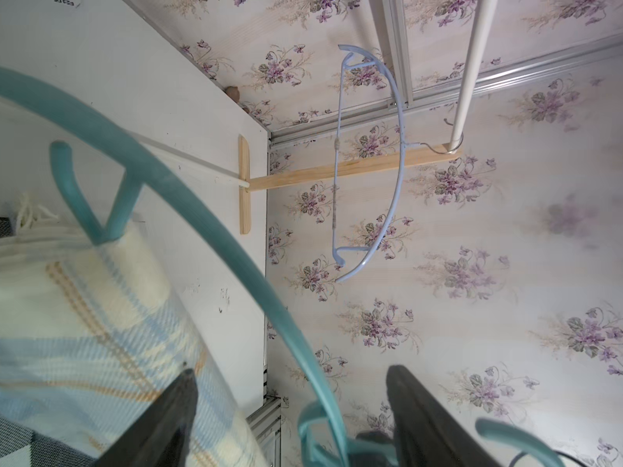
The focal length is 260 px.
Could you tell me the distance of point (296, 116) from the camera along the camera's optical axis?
0.77 metres

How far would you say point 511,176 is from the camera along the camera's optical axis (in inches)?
24.52

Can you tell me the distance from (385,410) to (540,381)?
325 millimetres

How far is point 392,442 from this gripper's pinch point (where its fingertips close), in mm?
84

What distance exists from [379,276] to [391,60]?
46.5cm

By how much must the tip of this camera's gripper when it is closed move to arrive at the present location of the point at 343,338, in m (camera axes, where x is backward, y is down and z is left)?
(-0.620, 0.215, -0.089)

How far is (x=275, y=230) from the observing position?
32.69 inches

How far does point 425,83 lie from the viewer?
26.00 inches

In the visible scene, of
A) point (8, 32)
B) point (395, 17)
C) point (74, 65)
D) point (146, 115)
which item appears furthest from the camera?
point (395, 17)

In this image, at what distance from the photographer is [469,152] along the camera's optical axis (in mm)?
659

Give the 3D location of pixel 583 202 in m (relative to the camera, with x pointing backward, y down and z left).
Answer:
(-0.574, -0.060, -0.557)

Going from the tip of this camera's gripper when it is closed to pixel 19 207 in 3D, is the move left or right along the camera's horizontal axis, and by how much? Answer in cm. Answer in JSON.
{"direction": "left", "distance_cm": 31.6}

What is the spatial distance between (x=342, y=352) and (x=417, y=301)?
233 mm

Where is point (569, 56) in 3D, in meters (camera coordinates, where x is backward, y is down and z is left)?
(-0.586, -0.352, -0.545)

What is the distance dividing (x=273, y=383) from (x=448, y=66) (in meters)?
0.89

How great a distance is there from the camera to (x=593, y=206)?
0.57 meters

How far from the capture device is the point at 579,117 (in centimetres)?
59.0

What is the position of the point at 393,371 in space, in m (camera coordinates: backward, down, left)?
(-0.096, 0.046, -0.029)

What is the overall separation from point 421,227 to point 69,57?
0.72 meters

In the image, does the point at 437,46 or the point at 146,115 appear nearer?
the point at 146,115

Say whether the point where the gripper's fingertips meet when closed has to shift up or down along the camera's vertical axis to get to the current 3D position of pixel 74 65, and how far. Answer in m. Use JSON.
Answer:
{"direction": "up", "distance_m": 0.257}

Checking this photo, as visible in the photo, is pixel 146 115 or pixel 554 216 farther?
pixel 554 216

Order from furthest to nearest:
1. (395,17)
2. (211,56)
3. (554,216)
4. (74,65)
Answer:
(554,216) > (211,56) > (395,17) > (74,65)

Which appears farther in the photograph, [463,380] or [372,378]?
[372,378]

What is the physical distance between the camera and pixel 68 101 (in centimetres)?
7.5

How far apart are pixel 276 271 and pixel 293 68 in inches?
20.36

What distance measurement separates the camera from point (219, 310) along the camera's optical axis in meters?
0.54
